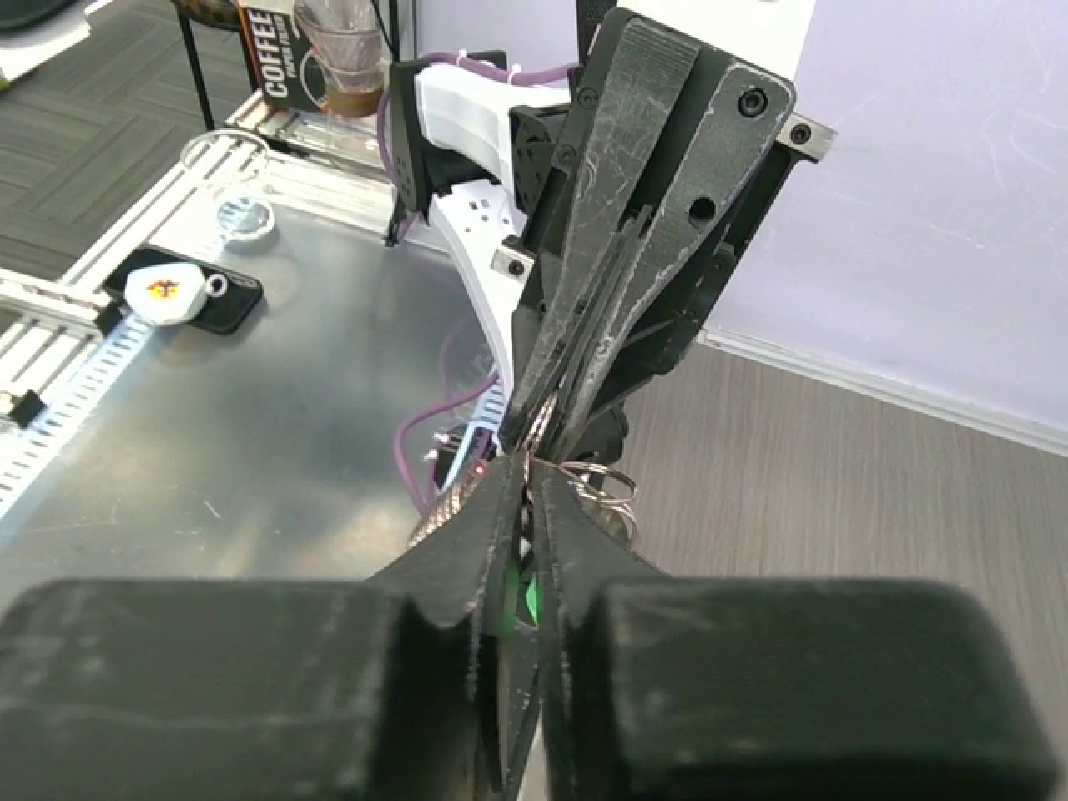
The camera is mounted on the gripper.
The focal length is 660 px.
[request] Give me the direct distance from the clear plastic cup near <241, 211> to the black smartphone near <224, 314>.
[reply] 0.158 m
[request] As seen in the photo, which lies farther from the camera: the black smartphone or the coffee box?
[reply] The coffee box is deeper.
